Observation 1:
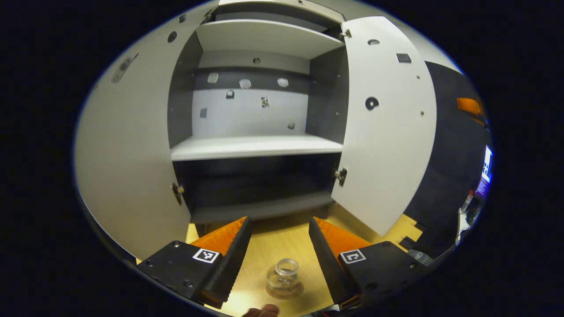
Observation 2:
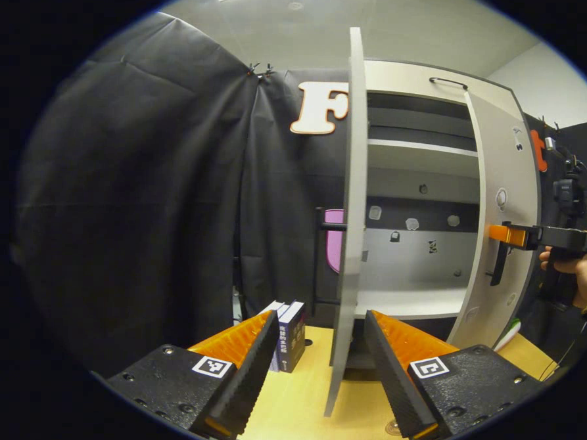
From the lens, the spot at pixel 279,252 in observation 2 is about 82.6 cm away.
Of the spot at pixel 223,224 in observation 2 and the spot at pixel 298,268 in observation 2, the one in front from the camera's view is the spot at pixel 223,224 in observation 2.
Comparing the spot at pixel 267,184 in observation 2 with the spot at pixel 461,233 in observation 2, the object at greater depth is the spot at pixel 267,184 in observation 2.
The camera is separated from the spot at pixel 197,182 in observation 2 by 59.2 cm.
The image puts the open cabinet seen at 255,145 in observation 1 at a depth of 33.0 cm.
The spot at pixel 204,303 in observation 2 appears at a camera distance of 68.0 cm.
